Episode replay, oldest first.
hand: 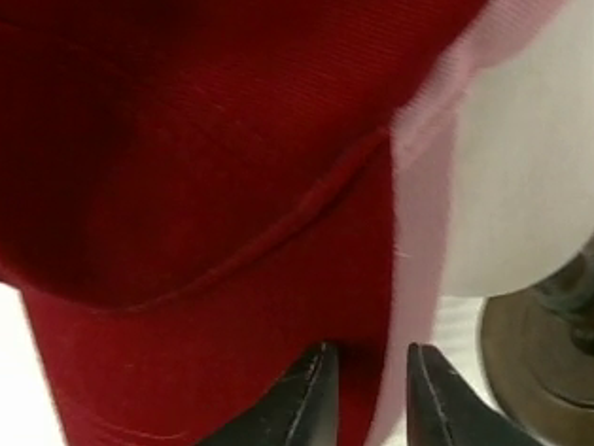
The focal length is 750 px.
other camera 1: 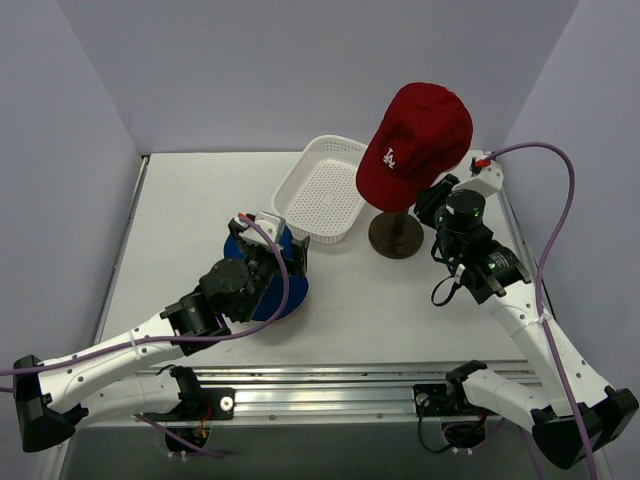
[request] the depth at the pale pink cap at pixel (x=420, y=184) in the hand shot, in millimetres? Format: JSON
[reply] {"result_mm": 141}
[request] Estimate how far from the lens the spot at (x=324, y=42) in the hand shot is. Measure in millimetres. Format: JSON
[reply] {"result_mm": 117}
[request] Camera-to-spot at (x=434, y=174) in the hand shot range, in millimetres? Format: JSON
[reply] {"result_mm": 144}
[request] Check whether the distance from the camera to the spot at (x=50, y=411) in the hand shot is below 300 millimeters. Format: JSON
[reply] {"result": false}
